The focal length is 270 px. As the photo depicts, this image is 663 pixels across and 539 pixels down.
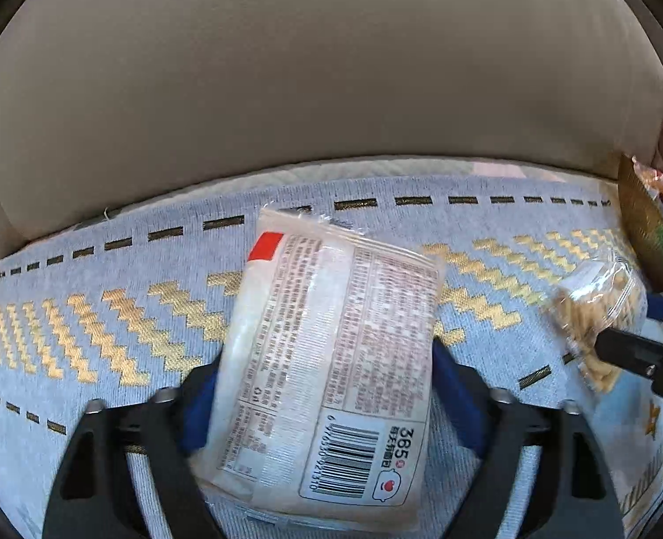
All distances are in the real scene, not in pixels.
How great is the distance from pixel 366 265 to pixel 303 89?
122 millimetres

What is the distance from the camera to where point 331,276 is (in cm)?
11.0

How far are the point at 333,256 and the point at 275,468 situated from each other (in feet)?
0.282

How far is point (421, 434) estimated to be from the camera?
86 millimetres

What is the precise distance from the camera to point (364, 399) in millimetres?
91

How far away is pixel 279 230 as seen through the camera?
0.386ft

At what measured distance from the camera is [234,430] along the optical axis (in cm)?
7.7

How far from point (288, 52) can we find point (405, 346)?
174 mm

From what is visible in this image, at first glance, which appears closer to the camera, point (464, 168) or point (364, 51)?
point (364, 51)

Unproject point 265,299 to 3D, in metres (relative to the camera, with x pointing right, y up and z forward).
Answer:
(-0.025, -0.011, 0.101)

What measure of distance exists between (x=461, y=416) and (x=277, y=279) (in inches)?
3.29

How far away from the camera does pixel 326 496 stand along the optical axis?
7.0 centimetres

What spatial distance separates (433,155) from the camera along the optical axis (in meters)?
0.197

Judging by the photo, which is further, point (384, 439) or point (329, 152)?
point (329, 152)

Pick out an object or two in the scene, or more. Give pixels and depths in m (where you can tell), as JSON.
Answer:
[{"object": "white bread packet", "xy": [332, 358], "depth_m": 0.095}, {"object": "pale blue cloth", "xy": [110, 340]}]

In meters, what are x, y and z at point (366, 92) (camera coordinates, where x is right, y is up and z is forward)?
(0.024, 0.118, 0.153)

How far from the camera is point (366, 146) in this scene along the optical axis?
0.607 ft

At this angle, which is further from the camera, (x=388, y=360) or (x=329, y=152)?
(x=329, y=152)
